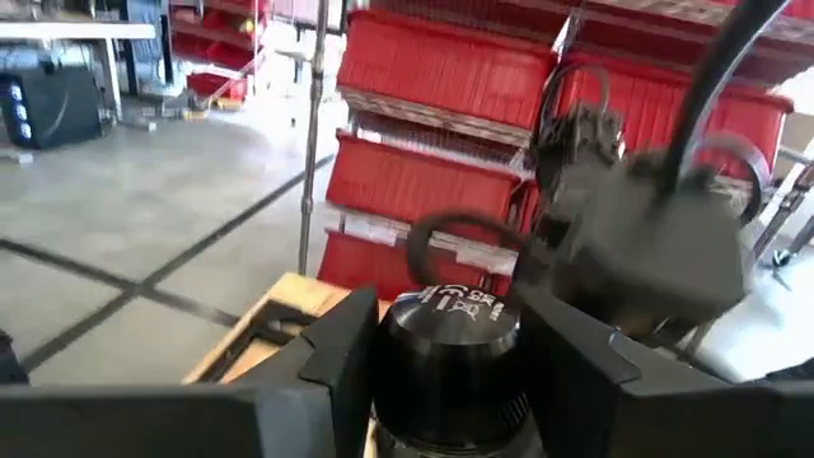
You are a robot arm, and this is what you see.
Measured left/right from the fingertips, the flashlight near x=447, y=350 sits 3 mm to the left.
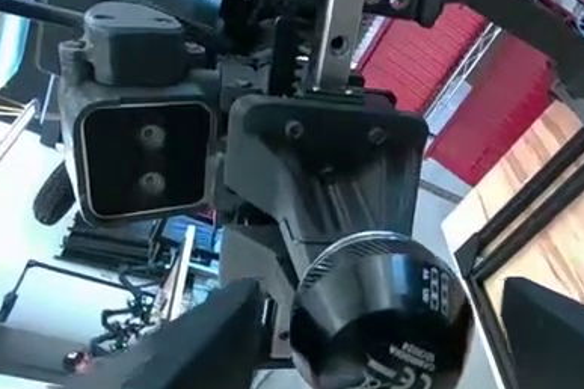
Measured left/right from the fingertips, the round black cap near x=381, y=330 sits 2 mm to the left.
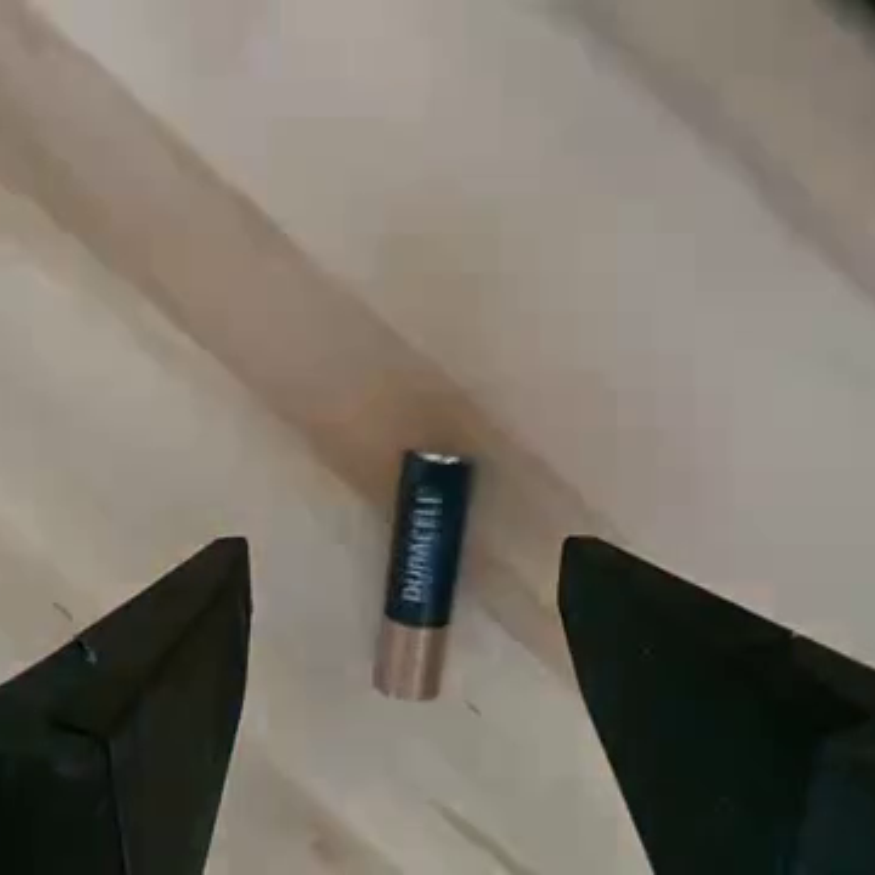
Measured left/right from the fingertips, the loose black-and-copper battery sits 5 mm to the right.
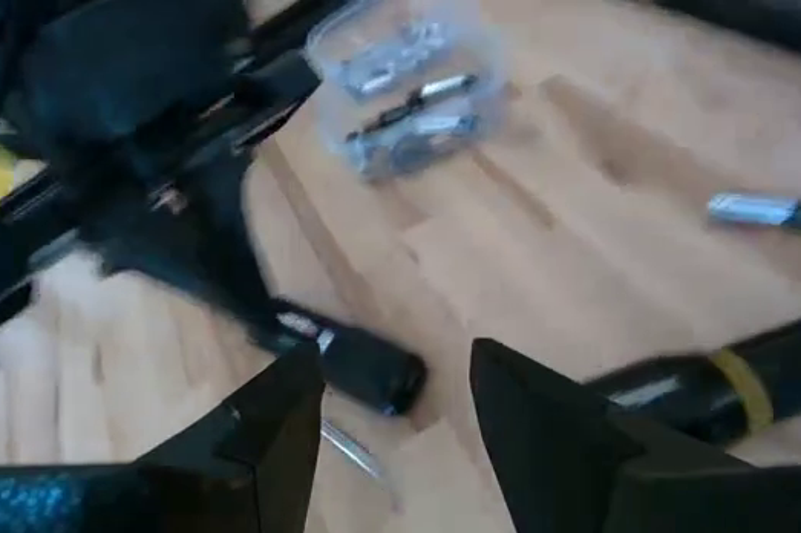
Measured left/right from the fingertips, the loose battery sits 212 mm to the right.
